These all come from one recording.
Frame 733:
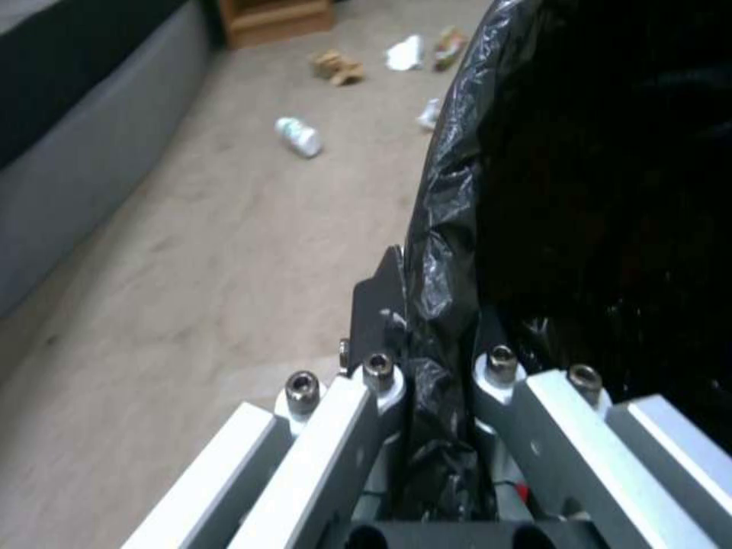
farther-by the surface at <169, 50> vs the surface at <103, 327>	429 mm
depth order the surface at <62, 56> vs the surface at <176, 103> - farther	the surface at <176, 103>
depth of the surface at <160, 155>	1006 mm
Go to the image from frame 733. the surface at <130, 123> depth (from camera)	886 mm
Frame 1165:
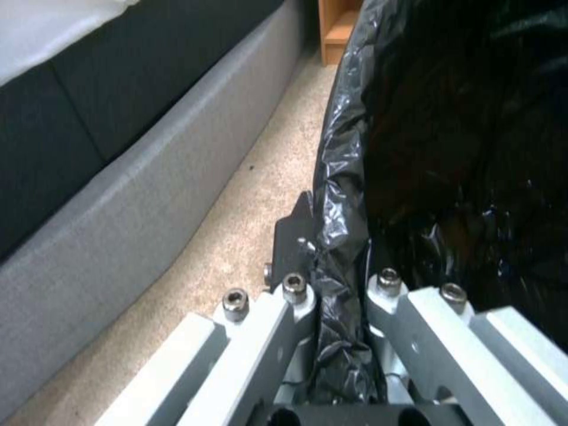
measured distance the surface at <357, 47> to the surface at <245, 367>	114 mm
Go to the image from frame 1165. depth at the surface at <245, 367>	70 mm
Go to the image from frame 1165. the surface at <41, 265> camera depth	373 mm
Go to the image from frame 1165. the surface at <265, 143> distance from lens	741 mm
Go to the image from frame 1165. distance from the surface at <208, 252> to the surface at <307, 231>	464 mm
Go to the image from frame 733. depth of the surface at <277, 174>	854 mm
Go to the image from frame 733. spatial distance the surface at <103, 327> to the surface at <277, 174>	414 mm
